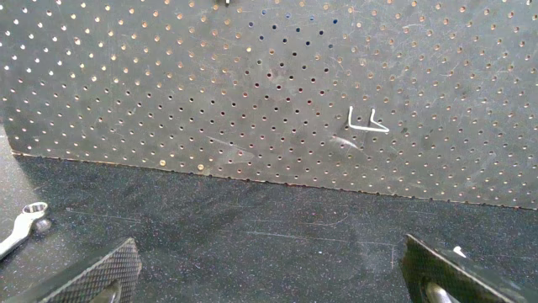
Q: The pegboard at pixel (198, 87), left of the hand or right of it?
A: Left.
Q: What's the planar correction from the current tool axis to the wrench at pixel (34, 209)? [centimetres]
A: Left: 25.9 centimetres; down: 11.3 centimetres.
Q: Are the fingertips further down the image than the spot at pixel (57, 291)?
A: No.
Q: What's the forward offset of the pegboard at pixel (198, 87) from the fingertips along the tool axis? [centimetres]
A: Roughly 25.1 centimetres.
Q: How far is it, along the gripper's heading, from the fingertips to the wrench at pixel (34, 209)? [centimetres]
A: Roughly 14.8 centimetres.
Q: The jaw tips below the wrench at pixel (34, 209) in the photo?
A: Yes.
